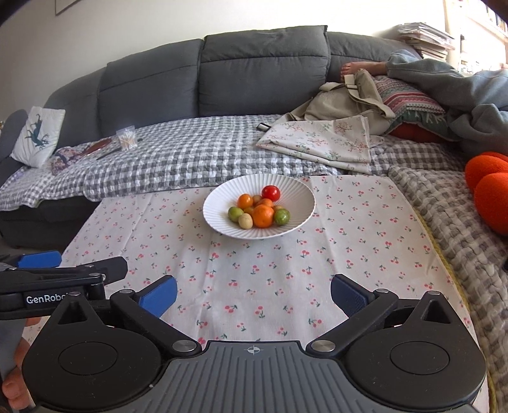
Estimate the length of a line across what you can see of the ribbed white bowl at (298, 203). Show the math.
Real size ≈ 21.1 cm
Edges: (202, 208), (315, 205)
Size in the image = √((315 - 202)² + (208 - 205)²) = 113 px
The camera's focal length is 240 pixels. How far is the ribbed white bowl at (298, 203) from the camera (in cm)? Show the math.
Distance from the camera = focal length · real size / size in the image = 240 · 21.1 / 113 = 44.8 cm
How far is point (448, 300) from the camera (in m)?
0.252
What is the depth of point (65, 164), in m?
0.784
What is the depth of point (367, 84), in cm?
65.9
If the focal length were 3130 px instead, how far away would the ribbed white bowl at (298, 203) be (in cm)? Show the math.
Distance from the camera = focal length · real size / size in the image = 3130 · 21.1 / 113 = 584.5 cm
